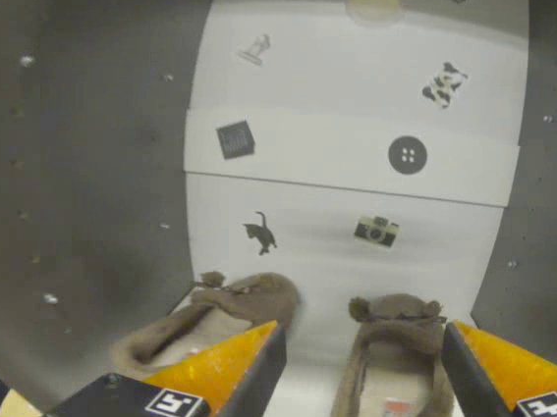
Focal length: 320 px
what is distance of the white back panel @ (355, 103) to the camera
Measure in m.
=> 0.294 metres.
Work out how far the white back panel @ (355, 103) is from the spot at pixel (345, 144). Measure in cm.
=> 4.9 centimetres.
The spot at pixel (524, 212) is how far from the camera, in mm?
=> 245 millimetres.
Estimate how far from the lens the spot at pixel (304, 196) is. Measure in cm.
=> 33.0 centimetres.
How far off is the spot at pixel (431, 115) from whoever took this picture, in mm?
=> 279 millimetres.
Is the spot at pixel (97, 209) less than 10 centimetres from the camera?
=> Nope.
